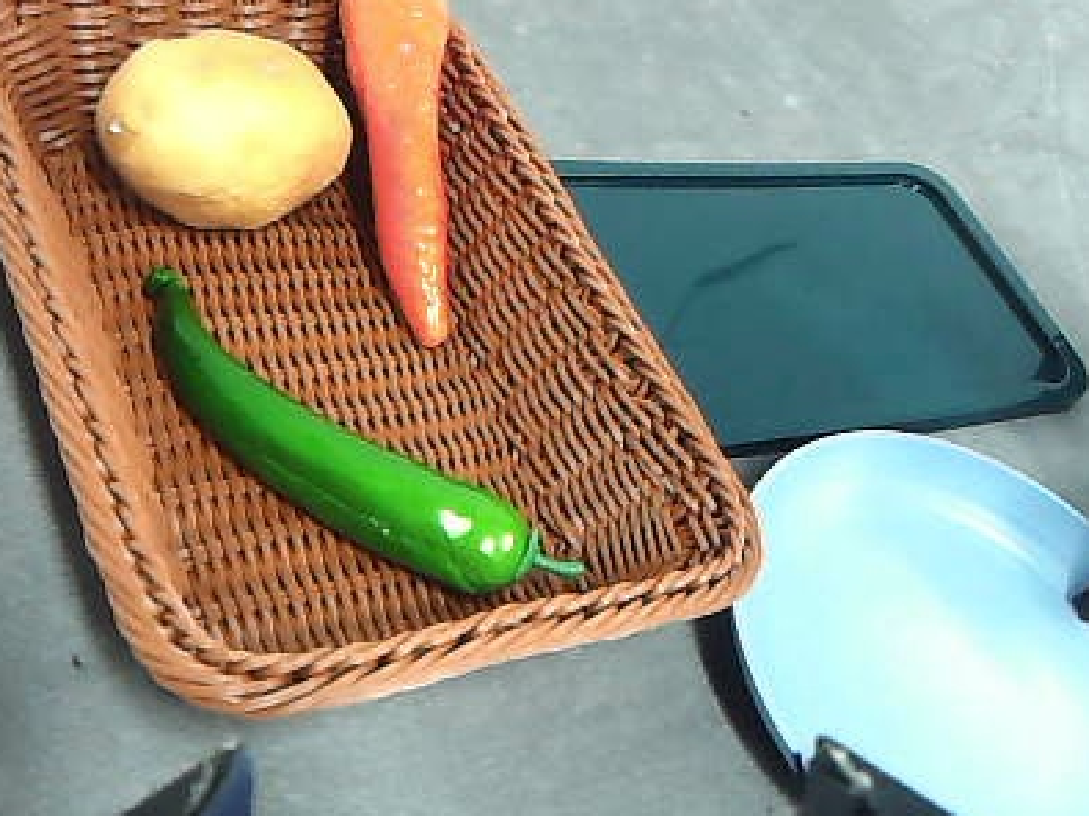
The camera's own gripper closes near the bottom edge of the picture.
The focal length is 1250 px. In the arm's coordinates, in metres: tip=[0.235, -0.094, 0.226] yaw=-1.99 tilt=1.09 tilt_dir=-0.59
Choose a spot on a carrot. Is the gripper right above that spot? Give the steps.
Carrot: at (398, 130)
Spot straight below the gripper: below the image
Gap right in the image ≈ -0.005 m
Gap up in the image ≈ 0.331 m
Image right, in the arm's axes = (cos(yaw), sin(yaw)) = (cos(-1.99), sin(-1.99)) = (-0.407, -0.913)
Image up, in the arm's axes = (-sin(yaw), cos(yaw)) = (0.913, -0.407)
Move = gap right × image right + gap up × image up = -0.005 × (-0.407, -0.913) + 0.331 × (0.913, -0.407) = (0.304, -0.130) m
Target = tip + move = (0.235, -0.094) + (0.304, -0.130) = (0.539, -0.224) m
Distance to move = √(0.304² + (-0.130)²) = 0.331 m
Lined up (within 0.02 m)? 0.331 ≥ 0.02, so no
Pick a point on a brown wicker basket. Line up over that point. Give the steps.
Brown wicker basket: at (459, 657)
Spot straight below the gripper: below the image
Gap right in the image ≈ 0.028 m
Gap up in the image ≈ 0.119 m
Image right, in the arm's axes = (cos(yaw), sin(yaw)) = (cos(-1.99), sin(-1.99)) = (-0.407, -0.913)
Image up, in the arm's axes = (-sin(yaw), cos(yaw)) = (0.913, -0.407)
Move = gap right × image right + gap up × image up = 0.028 × (-0.407, -0.913) + 0.119 × (0.913, -0.407) = (0.097, -0.074) m
Target = tip + move = (0.235, -0.094) + (0.097, -0.074) = (0.332, -0.168) m
Distance to move = √(0.097² + (-0.074)²) = 0.122 m
Lined up to begin with (within 0.02 m)? 0.122 ≥ 0.02, so no
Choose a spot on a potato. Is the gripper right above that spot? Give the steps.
Potato: at (221, 130)
Spot straight below the gripper: below the image
Gap right in the image ≈ -0.062 m
Gap up in the image ≈ 0.291 m
Image right, in the arm's axes = (cos(yaw), sin(yaw)) = (cos(-1.99), sin(-1.99)) = (-0.407, -0.913)
Image up, in the arm's axes = (-sin(yaw), cos(yaw)) = (0.913, -0.407)
Move = gap right × image right + gap up × image up = -0.062 × (-0.407, -0.913) + 0.291 × (0.913, -0.407) = (0.291, -0.062) m
Target = tip + move = (0.235, -0.094) + (0.291, -0.062) = (0.526, -0.156) m
Distance to move = √(0.291² + (-0.062)²) = 0.298 m
Lined up (within 0.02 m)? 0.298 ≥ 0.02, so no
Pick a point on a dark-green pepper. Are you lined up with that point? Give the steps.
Dark-green pepper: at (351, 467)
Spot straight below the gripper: below the image
Gap right in the image ≈ -0.004 m
Gap up in the image ≈ 0.189 m
Image right, in the arm's axes = (cos(yaw), sin(yaw)) = (cos(-1.99), sin(-1.99)) = (-0.407, -0.913)
Image up, in the arm's axes = (-sin(yaw), cos(yaw)) = (0.913, -0.407)
Move = gap right × image right + gap up × image up = -0.004 × (-0.407, -0.913) + 0.189 × (0.913, -0.407) = (0.174, -0.073) m
Target = tip + move = (0.235, -0.094) + (0.174, -0.073) = (0.409, -0.167) m
Distance to move = √(0.174² + (-0.073)²) = 0.189 m
Lined up (within 0.02 m)? 0.189 ≥ 0.02, so no
